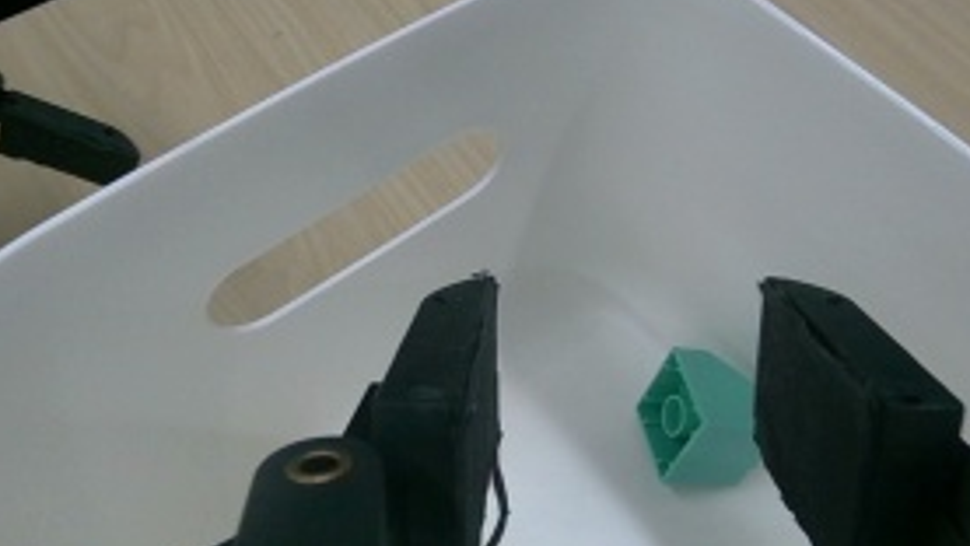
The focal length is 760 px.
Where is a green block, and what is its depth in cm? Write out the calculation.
Position in the image: (695, 407)
Opposite edges: (689, 350), (704, 486)
Apparent span = √((704 - 689)² + (486 - 350)²) = 137 px
True span ≈ 4.6 cm
Depth = focal length × true span / apparent span = 760 × 4.6 / 137 = 25.5 cm
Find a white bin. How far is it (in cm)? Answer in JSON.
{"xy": [716, 162], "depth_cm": 20.0}
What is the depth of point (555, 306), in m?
0.278
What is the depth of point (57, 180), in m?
0.321
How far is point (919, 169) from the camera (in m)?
0.153
